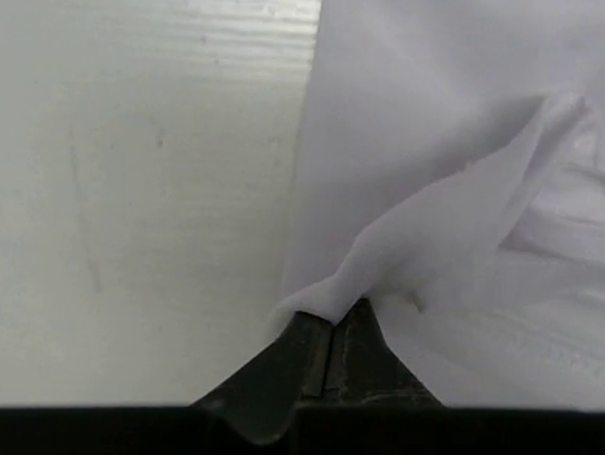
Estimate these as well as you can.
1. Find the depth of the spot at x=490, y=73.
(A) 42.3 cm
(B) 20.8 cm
B
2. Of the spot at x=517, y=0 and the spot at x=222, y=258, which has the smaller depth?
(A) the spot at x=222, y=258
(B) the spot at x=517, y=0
B
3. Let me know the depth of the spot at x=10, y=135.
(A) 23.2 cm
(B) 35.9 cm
A
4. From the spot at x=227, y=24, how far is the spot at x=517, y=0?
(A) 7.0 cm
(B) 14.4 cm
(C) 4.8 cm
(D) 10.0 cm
D
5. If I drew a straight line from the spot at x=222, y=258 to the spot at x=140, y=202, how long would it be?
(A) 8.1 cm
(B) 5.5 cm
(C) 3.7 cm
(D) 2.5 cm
C
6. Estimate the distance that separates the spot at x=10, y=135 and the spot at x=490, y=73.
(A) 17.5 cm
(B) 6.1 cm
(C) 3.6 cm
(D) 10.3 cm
A
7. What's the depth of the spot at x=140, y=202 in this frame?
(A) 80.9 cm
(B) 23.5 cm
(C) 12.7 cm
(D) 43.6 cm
B
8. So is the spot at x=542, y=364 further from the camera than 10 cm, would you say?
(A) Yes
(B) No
A
